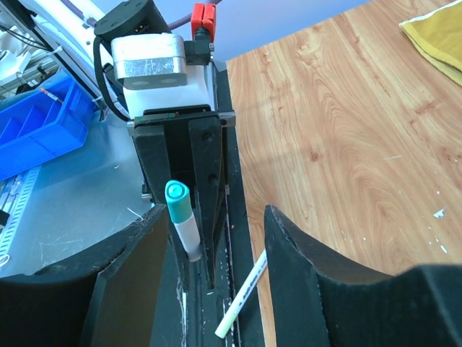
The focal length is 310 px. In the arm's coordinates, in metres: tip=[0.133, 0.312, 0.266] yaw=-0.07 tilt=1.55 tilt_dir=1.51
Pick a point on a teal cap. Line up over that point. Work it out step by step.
Teal cap: at (177, 191)
Going straight down, the gripper lands at: (308, 328)
Offset right in the image ≈ -0.020 m
Offset up in the image ≈ 0.015 m
Image right, in the arm's axes = (cos(yaw), sin(yaw)) = (cos(-0.07), sin(-0.07)) = (0.998, -0.070)
Image up, in the arm's axes = (-sin(yaw), cos(yaw)) = (0.070, 0.998)
Move = offset right × image right + offset up × image up = -0.020 × (0.998, -0.070) + 0.015 × (0.070, 0.998) = (-0.019, 0.016) m
Goal = tip + move = (0.133, 0.312) + (-0.019, 0.016) = (0.114, 0.328) m
Distance to move = √((-0.019)² + 0.016²) = 0.025 m
Already lined up (within 0.02 m)? 0.025 ≥ 0.02, so no
